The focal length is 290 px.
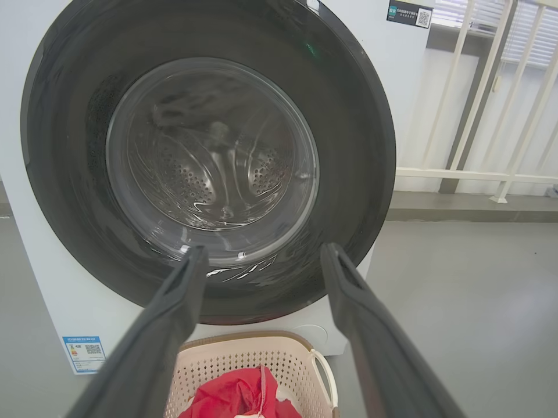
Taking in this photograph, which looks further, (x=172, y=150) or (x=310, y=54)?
(x=172, y=150)

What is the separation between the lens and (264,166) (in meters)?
0.474

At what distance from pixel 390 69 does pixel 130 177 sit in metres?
0.434

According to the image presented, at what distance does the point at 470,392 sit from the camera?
622 mm

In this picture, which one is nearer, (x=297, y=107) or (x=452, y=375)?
(x=297, y=107)

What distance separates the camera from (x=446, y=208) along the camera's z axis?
1606mm

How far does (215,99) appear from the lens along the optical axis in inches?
15.81

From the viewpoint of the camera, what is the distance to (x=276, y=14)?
30.2 centimetres

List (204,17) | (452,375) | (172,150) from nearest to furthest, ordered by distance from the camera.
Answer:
(204,17) → (172,150) → (452,375)

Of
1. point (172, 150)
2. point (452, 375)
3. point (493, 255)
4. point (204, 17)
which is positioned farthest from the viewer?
point (493, 255)

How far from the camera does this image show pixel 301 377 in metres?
0.563

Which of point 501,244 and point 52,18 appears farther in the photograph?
point 501,244

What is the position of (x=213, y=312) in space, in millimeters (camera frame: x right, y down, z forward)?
(-113, 179, 487)

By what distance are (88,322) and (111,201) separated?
0.262 meters

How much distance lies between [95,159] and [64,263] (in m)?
0.200

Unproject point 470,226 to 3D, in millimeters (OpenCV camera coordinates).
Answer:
(984, 93, 1459)

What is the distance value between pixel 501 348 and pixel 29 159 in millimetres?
1080

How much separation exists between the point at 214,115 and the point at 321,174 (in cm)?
18.3

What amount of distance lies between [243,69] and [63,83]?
0.214m

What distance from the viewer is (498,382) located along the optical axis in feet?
2.115

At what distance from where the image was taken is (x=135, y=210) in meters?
0.460

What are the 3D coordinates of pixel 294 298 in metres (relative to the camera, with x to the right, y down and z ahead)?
(0.027, 0.152, 0.480)

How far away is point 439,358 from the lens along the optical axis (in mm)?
701
